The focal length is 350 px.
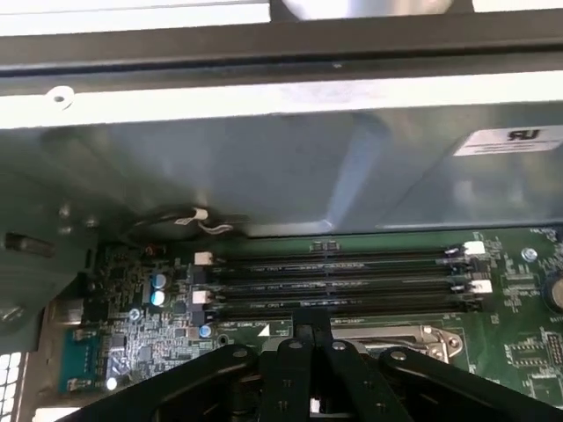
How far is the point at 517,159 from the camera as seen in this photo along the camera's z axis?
0.369ft

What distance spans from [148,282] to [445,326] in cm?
17.0

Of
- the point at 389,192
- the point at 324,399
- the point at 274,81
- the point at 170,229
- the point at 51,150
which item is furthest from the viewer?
the point at 170,229

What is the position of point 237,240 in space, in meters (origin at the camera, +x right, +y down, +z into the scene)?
(-0.027, 0.015, 0.206)

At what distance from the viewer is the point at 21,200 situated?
119mm

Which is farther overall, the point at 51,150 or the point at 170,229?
the point at 170,229

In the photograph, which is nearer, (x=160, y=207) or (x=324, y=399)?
(x=324, y=399)

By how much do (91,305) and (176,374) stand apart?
114 millimetres

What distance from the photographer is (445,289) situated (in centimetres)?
19.3

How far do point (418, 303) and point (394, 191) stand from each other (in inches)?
3.39

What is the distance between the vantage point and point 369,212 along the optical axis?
0.549 ft

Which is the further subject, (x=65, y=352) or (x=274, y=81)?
(x=65, y=352)

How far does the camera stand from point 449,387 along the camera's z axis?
9.1 centimetres

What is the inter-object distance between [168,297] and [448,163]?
159 mm

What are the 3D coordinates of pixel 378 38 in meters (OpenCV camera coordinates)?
(0.017, -0.031, 0.061)

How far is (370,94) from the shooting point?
60 millimetres

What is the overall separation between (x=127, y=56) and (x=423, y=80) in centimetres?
5.2

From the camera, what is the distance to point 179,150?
10.5cm

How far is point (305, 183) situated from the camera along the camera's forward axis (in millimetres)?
137

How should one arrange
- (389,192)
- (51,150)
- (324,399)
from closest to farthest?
1. (51,150)
2. (324,399)
3. (389,192)

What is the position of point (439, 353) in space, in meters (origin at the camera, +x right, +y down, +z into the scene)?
(0.084, 0.075, 0.185)

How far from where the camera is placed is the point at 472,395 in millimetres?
86

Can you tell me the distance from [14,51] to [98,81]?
1.6cm
